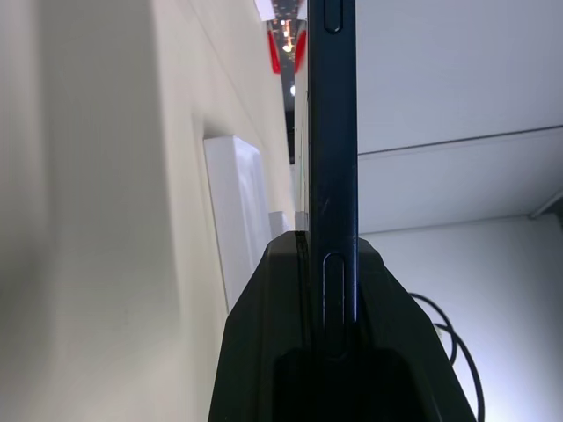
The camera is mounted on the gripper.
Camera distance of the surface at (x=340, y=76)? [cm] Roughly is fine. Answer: 7 centimeters
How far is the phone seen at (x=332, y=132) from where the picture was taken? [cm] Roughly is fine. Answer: 7 centimeters
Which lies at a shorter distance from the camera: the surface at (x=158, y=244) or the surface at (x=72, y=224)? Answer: the surface at (x=72, y=224)
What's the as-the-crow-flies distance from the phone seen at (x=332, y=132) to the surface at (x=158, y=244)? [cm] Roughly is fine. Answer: 12 centimeters
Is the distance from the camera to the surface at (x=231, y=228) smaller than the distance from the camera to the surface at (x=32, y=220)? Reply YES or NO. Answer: NO
